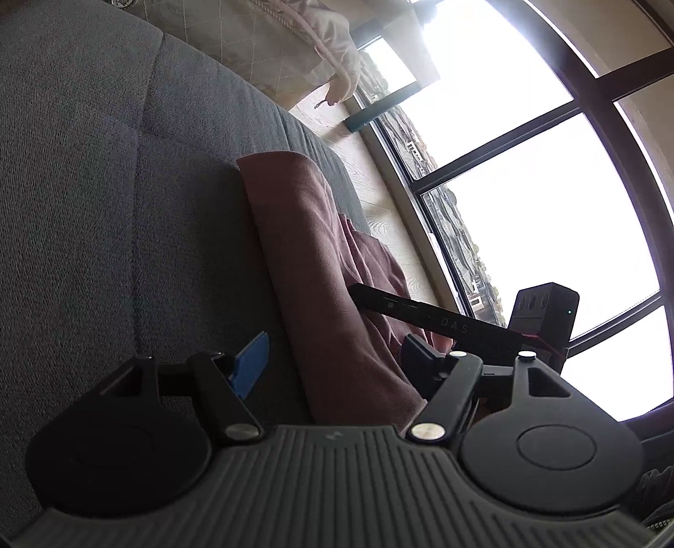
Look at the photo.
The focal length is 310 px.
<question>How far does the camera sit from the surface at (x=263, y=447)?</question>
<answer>5.6 centimeters</answer>
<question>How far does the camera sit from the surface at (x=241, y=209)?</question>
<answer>24.9 centimeters</answer>
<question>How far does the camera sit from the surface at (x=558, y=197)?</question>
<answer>111.1 centimeters</answer>
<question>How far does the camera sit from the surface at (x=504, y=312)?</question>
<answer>125.1 centimeters</answer>
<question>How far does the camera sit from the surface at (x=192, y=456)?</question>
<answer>5.0 centimeters</answer>
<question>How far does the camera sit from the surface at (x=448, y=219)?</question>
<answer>135.3 centimeters</answer>
